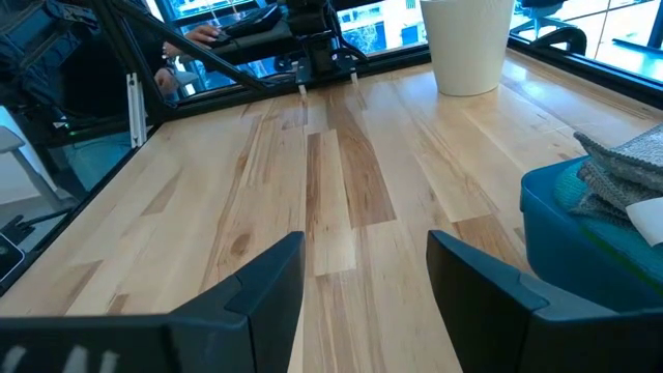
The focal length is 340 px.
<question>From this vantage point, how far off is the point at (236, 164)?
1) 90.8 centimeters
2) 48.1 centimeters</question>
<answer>2) 48.1 centimeters</answer>
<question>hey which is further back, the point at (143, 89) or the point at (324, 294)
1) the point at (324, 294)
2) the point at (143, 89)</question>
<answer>2) the point at (143, 89)</answer>
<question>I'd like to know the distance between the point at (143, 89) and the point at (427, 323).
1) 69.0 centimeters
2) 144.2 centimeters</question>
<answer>1) 69.0 centimeters</answer>
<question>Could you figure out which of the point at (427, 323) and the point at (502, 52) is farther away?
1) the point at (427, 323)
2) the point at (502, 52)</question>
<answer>2) the point at (502, 52)</answer>
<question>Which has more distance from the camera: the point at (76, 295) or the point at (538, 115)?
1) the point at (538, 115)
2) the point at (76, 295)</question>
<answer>1) the point at (538, 115)</answer>
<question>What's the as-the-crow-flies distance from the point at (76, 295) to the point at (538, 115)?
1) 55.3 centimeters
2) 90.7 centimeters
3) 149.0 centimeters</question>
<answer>1) 55.3 centimeters</answer>
